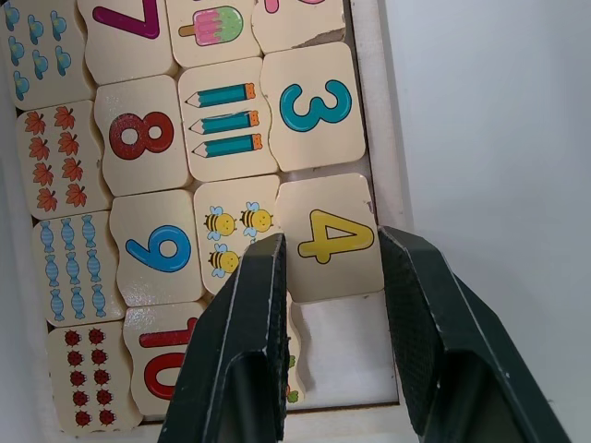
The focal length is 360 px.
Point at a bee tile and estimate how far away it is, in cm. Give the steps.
Pixel: (232, 236)
Endpoints: (198, 239), (280, 230)
Size in the image = √((280 - 198)² + (239 - 230)²) = 82 px
Physical size ≈ 2.6 cm
Distance = focal length · physical size / size in the image = 360 · 2.6 / 82 = 11.4 cm
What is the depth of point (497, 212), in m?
0.107
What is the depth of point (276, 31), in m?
0.107
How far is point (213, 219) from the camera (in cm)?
11.1
